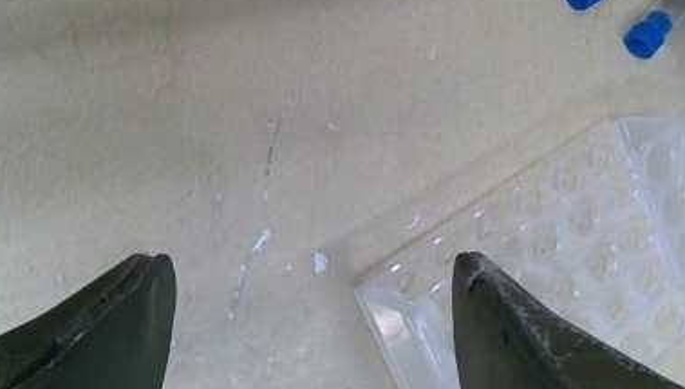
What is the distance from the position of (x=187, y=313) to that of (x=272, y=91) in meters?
0.073

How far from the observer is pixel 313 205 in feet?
0.837

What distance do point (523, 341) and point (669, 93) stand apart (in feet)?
0.833

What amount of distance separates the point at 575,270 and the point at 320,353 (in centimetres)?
11.0

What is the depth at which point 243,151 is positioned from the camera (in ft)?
0.796

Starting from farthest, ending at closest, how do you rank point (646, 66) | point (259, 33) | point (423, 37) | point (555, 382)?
point (646, 66) → point (423, 37) → point (259, 33) → point (555, 382)

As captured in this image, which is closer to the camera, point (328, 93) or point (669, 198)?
point (328, 93)

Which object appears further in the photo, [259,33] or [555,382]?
[259,33]

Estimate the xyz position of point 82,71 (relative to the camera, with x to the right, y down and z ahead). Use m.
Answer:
(-0.074, -0.035, 0.220)

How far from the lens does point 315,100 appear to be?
25.1 cm

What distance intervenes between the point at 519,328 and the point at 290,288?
15.8 cm

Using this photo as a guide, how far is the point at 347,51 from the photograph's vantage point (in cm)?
25.4

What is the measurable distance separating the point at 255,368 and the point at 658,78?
19.8 cm

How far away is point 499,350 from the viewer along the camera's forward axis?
106 mm

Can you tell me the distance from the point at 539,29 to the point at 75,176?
0.567 feet

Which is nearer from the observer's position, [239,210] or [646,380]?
[646,380]

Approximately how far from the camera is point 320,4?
24.9cm

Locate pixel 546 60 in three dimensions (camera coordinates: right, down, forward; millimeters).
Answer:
(77, -51, 289)

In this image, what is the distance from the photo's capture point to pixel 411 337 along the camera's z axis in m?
0.277

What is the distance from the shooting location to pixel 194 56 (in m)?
0.233

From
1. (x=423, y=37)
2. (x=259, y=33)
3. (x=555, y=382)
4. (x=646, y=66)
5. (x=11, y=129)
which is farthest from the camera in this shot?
(x=646, y=66)

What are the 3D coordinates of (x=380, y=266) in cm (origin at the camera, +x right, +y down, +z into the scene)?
(1.3, 2.4, 26.8)

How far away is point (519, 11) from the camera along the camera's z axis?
28.2 cm
